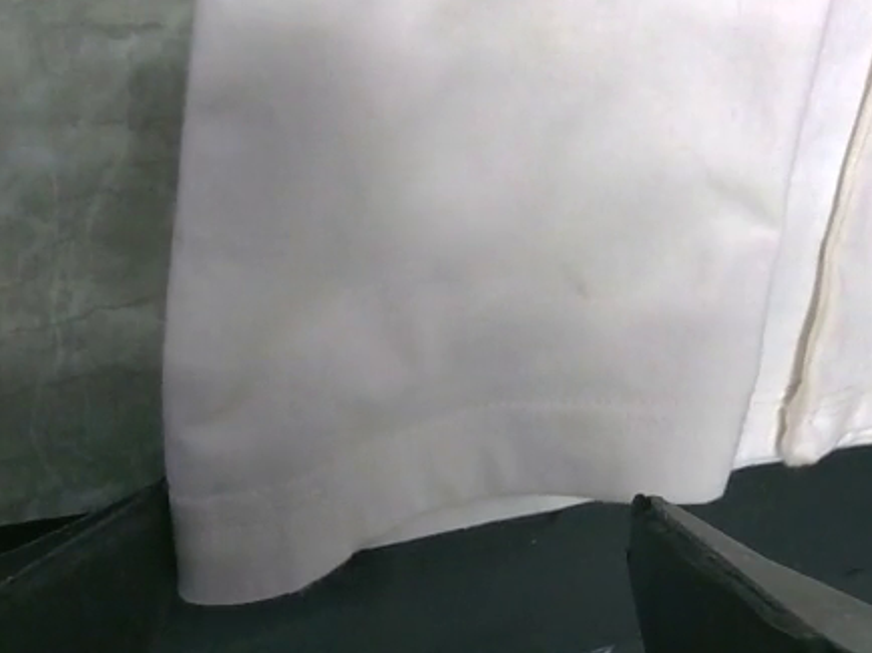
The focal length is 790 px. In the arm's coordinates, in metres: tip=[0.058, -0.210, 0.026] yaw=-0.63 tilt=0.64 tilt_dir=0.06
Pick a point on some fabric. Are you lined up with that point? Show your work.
Fabric: pixel (561, 215)
Where the gripper would land, going straight down: (379, 483)
Gap right in the image: about 0.042 m
Gap up in the image: about 0.047 m
Image right, in the arm's axes = (cos(yaw), sin(yaw)) = (cos(-0.63), sin(-0.63)) = (0.808, -0.589)
Image up, in the arm's axes = (-sin(yaw), cos(yaw)) = (0.589, 0.808)
Move = gap right * image right + gap up * image up = 0.042 * (0.808, -0.589) + 0.047 * (0.589, 0.808) = (0.062, 0.013) m
Target = tip + move = (0.058, -0.210) + (0.062, 0.013) = (0.120, -0.197) m
Distance to move = sqrt(0.062^2 + 0.013^2) = 0.063 m
Lined up (within 0.02 m)? 0.063 >= 0.02, so no
